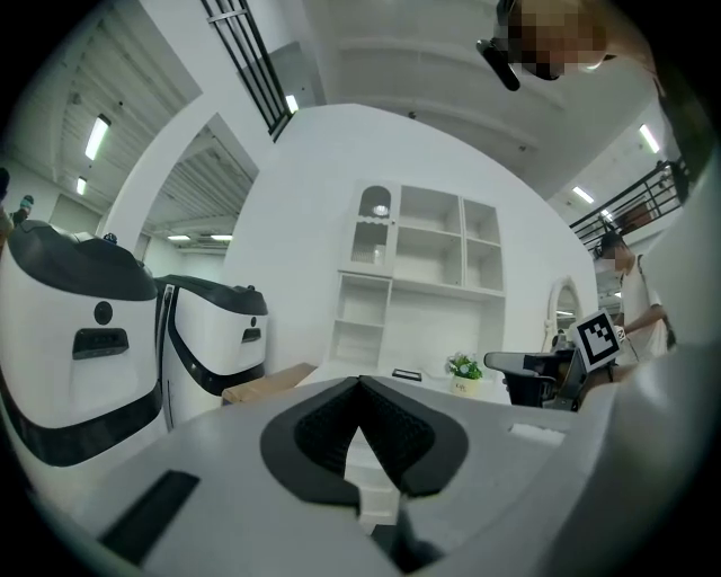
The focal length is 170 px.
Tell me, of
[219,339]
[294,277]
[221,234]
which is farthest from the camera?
[221,234]

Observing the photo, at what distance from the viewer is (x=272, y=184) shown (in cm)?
142.6

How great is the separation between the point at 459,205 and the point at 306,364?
4.727 feet

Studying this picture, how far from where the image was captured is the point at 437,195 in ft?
3.314

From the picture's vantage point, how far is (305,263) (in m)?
1.219

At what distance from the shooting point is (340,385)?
0.309 ft

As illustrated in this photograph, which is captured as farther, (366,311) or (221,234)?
(221,234)

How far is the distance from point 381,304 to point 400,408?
105.6 cm

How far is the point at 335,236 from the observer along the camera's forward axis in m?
1.238

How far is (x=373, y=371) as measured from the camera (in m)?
0.844

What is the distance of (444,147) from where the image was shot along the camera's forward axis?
1365 millimetres

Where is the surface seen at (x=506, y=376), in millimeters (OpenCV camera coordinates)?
(214, 129, 186)

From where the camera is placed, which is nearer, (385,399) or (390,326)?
(385,399)

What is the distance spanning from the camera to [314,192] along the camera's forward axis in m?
1.343

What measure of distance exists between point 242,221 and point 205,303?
3.806 feet

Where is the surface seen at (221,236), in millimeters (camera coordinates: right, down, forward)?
(-3347, -1291, 3348)

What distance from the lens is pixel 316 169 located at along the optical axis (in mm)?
1402

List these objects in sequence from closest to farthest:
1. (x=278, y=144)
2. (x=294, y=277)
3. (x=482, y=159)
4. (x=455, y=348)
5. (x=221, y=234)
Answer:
1. (x=455, y=348)
2. (x=294, y=277)
3. (x=482, y=159)
4. (x=278, y=144)
5. (x=221, y=234)

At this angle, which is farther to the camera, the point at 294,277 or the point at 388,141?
the point at 388,141

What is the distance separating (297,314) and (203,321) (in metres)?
0.629

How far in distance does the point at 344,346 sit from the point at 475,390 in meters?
0.783

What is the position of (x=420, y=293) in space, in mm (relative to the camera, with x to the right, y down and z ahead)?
(410, 29, 1105)

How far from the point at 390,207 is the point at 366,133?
4.317 ft
